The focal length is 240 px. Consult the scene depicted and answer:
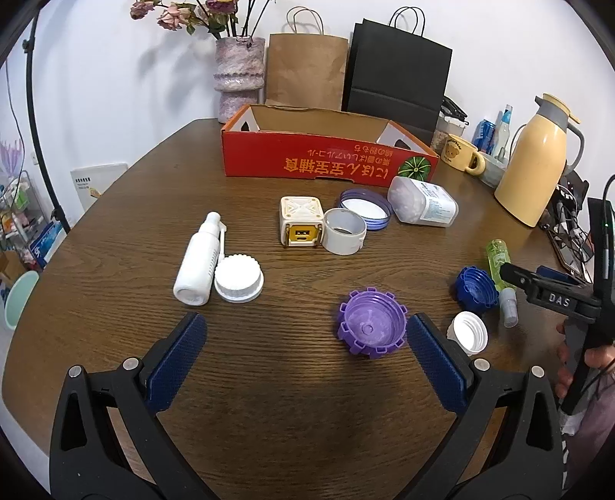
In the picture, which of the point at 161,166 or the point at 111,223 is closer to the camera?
the point at 111,223

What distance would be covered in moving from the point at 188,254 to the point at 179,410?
0.119 m

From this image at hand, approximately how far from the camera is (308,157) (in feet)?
1.015

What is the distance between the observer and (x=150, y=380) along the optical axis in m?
0.054

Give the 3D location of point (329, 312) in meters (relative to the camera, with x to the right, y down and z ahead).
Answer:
(0.019, 0.054, 0.182)

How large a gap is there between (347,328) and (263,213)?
16.5cm

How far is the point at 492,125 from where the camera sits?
537 millimetres

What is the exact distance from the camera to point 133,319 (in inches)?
5.83

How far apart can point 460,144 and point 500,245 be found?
386mm

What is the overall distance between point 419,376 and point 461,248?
193 millimetres

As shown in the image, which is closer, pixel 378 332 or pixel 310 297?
pixel 378 332

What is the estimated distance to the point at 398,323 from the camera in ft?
0.529

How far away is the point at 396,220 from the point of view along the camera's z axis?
0.287 meters

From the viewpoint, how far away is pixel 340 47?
441mm

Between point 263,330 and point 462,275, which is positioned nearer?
point 263,330

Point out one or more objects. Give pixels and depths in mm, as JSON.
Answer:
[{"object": "vase", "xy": [239, 77], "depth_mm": 443}, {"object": "purple-rimmed lid", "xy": [366, 208], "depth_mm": 294}, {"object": "cream charger cube", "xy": [301, 227], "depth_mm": 216}, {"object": "small white cap", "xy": [469, 333], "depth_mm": 155}, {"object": "wooden table", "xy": [269, 385], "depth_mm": 134}, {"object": "purple toothed cap", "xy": [372, 324], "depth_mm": 165}]

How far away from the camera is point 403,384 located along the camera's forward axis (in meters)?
0.139

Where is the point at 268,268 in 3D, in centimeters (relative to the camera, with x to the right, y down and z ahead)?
(-3.3, 2.2, 20.8)
